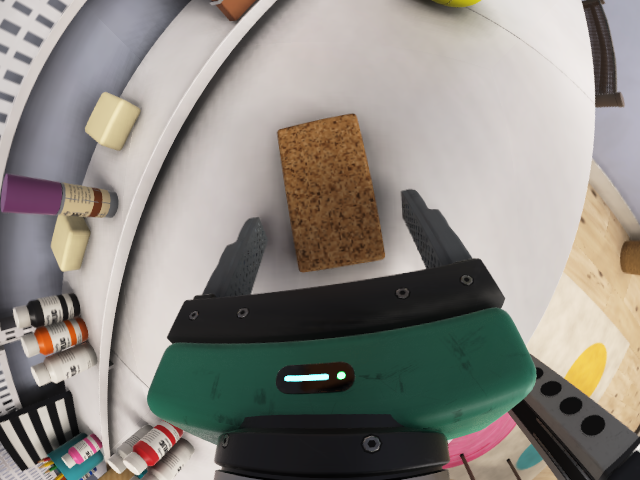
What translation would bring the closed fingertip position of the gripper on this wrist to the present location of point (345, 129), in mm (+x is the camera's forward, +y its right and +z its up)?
(6, 11, 64)

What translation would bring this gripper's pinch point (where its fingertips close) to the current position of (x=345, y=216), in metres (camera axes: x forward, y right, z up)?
(0.007, 0.010, 0.000)

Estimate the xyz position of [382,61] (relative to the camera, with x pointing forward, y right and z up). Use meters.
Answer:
(0.192, 0.059, 0.169)

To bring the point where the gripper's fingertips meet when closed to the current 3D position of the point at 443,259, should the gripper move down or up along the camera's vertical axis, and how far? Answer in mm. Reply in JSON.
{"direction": "down", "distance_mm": 24}

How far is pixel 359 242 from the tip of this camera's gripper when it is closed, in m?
0.027

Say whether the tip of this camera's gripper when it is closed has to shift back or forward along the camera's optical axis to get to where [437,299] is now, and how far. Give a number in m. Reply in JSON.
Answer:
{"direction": "back", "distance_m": 0.099}

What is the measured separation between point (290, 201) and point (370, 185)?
0.188 ft

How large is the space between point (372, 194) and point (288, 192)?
59mm

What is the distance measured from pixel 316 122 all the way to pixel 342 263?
4.12 inches

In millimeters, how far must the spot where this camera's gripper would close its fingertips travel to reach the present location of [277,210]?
62

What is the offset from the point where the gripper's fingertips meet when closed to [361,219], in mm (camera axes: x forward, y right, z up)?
(6, 21, -2)

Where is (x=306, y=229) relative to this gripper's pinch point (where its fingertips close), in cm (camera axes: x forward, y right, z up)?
(1.1, -1.7, -0.8)

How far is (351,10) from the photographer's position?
195 millimetres

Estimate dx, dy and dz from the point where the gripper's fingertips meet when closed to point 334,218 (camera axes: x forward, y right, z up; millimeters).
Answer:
(9, 3, -1)

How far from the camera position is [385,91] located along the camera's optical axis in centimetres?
19.3

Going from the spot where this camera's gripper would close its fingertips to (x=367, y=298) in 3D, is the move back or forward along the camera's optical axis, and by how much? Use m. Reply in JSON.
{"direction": "back", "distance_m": 0.092}

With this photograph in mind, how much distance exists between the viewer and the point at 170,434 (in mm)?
209

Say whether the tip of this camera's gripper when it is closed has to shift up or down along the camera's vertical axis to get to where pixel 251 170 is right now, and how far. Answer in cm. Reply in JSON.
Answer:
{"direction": "up", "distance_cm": 4.6}

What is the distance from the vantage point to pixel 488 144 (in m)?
0.181

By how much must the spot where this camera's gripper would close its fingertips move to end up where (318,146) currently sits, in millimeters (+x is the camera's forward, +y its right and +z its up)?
(9, -8, 52)
